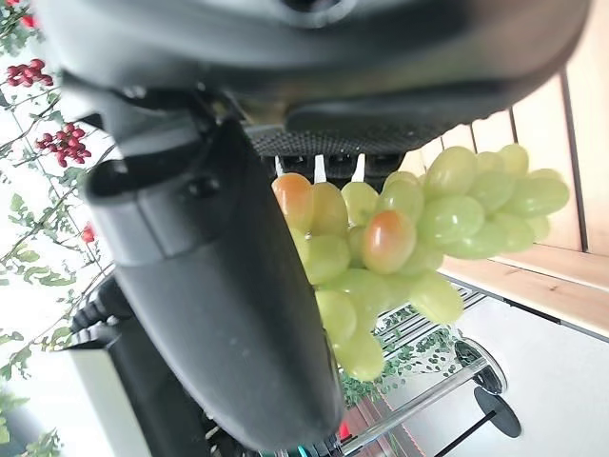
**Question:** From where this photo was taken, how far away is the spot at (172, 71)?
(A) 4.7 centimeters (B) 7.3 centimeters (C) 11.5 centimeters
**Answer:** A

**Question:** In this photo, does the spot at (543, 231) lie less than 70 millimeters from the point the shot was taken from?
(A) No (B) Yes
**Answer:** A

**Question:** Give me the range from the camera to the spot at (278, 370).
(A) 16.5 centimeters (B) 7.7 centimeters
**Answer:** B

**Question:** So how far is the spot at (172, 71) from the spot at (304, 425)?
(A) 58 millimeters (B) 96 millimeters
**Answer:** B

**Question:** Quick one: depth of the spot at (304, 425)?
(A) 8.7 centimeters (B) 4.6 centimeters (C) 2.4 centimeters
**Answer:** A

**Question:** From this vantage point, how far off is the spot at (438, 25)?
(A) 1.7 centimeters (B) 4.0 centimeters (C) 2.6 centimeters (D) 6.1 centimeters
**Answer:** B

